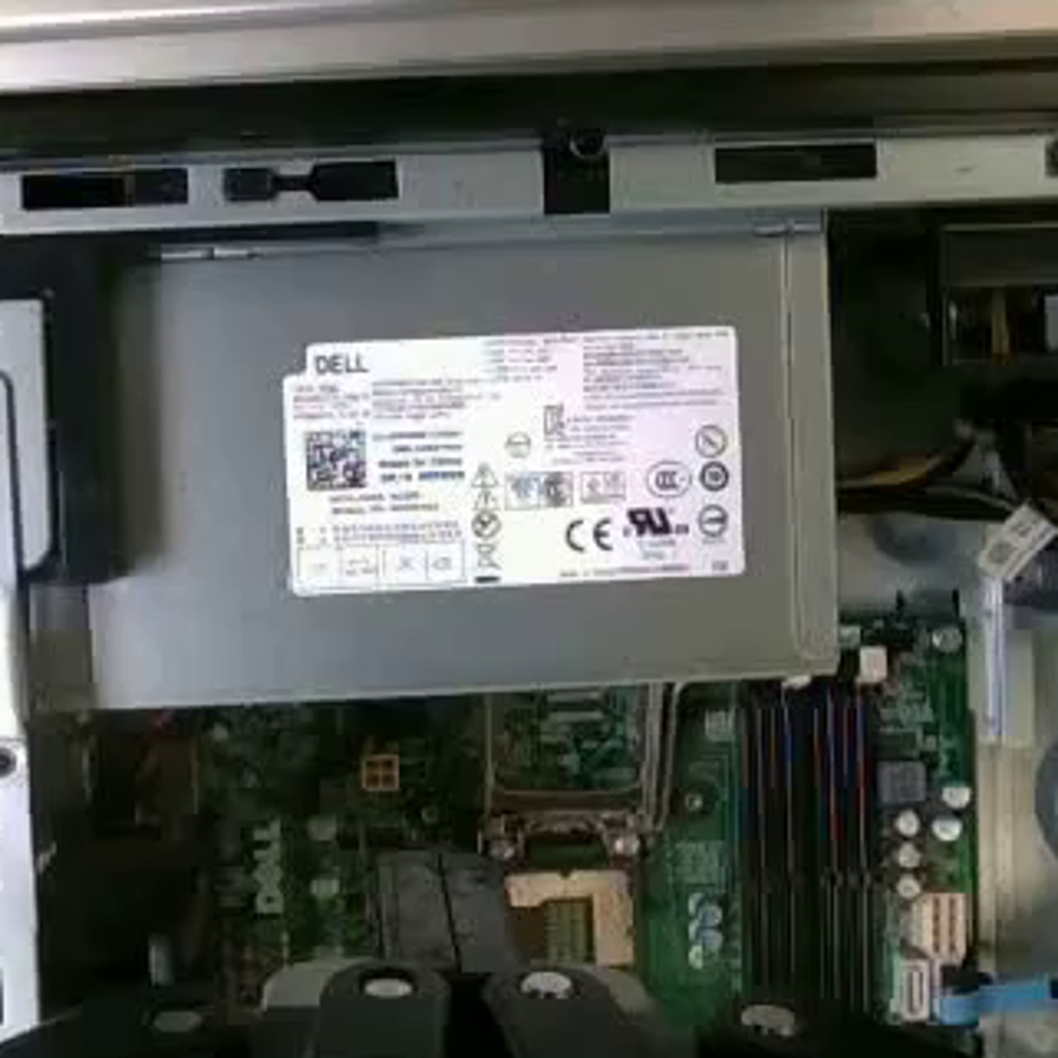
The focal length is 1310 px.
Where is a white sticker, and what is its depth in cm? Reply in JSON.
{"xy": [561, 456], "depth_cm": 22.3}
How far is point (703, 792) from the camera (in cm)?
37.0
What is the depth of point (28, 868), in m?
0.21
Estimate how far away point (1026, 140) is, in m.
0.21
